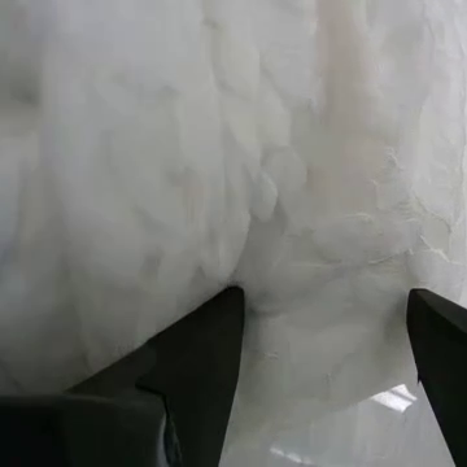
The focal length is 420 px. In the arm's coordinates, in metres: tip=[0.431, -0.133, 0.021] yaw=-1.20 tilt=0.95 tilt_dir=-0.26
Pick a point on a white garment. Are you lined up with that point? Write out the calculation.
White garment: at (138, 153)
Where the gripper would land if it went straight down: (292, 317)
Error right in the picture ≈ -0.049 m
Error up in the picture ≈ 0.033 m
Picture right, in the arm's axes = (cos(yaw), sin(yaw)) = (cos(-1.20), sin(-1.20)) = (0.362, -0.932)
Picture up, in the arm's axes = (-sin(yaw), cos(yaw)) = (0.932, 0.362)
Move = error right * picture right + error up * picture up = -0.049 * (0.362, -0.932) + 0.033 * (0.932, 0.362) = (0.013, 0.058) m
New position = tip + move = (0.431, -0.133) + (0.013, 0.058) = (0.444, -0.075) m
Length of the move = sqrt(0.013^2 + 0.058^2) = 0.059 m
Lined up (within 0.02 m)? 0.059 >= 0.02, so no
